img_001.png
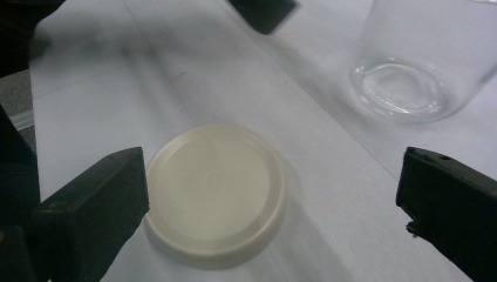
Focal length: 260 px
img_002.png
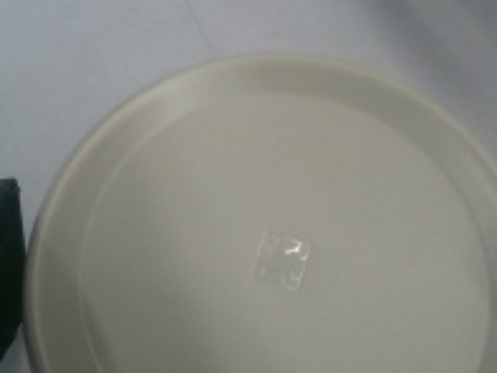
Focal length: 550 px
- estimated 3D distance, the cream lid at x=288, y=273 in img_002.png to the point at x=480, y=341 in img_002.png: 2.7 centimeters.
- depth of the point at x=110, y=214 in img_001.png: 6.7 centimeters.
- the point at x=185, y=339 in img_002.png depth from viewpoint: 7.3 centimeters.
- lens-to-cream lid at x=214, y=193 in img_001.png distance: 14.3 centimeters.
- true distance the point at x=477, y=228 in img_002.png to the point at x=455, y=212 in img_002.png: 0.4 centimeters.
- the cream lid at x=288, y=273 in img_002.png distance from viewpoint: 7.8 centimeters.
